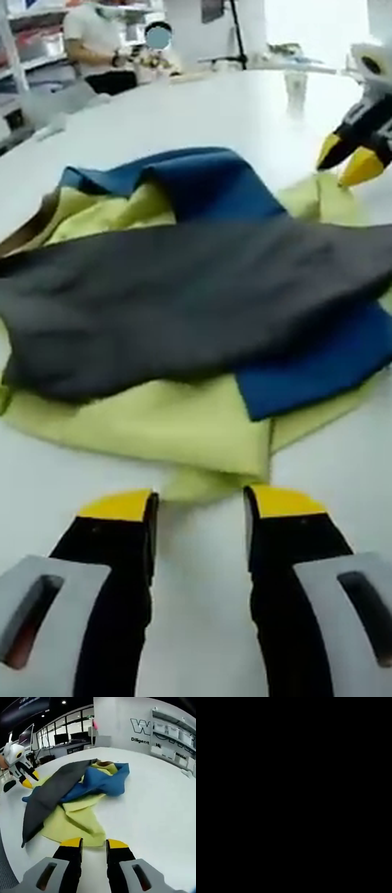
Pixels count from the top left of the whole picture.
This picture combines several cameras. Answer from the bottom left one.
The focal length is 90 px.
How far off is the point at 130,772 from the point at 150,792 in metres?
0.139

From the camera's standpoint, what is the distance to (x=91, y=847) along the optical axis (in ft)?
0.383

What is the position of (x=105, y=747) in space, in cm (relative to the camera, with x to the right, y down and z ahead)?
(22.7, -132.2, 211.1)

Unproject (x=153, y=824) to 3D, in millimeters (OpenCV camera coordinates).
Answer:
(117, 58, 144)

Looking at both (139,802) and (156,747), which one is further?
(156,747)

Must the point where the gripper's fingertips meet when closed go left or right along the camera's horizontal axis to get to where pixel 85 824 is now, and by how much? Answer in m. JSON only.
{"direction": "left", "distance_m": 0.024}

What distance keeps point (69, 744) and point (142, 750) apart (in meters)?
2.036

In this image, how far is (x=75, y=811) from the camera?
16.6cm

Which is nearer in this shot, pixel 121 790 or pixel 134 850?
pixel 134 850

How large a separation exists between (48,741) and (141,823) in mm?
6481

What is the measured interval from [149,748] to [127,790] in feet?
8.270

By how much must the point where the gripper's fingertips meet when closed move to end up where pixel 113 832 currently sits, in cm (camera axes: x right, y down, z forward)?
(2.5, 0.4, 1.2)

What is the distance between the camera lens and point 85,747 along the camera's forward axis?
2109mm

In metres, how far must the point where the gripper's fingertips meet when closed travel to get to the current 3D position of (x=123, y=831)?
0.046

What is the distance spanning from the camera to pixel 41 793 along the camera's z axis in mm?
185

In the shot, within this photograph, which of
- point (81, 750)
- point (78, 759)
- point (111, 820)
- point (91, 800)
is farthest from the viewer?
point (81, 750)

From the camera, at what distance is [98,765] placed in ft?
1.117

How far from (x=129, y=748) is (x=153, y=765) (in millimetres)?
2131

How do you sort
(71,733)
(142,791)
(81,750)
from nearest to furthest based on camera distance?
(142,791) → (81,750) → (71,733)

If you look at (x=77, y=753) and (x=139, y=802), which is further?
(x=77, y=753)

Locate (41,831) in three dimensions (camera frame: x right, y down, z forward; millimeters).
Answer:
(-108, 69, 129)

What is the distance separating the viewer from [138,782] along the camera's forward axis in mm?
272

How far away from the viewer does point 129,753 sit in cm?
71.8

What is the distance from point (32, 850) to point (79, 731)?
13.892 feet

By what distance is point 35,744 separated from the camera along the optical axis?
167.08 inches

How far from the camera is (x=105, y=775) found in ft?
0.718

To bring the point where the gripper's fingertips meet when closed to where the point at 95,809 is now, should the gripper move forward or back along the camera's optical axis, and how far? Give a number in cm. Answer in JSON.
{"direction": "forward", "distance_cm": 5.5}
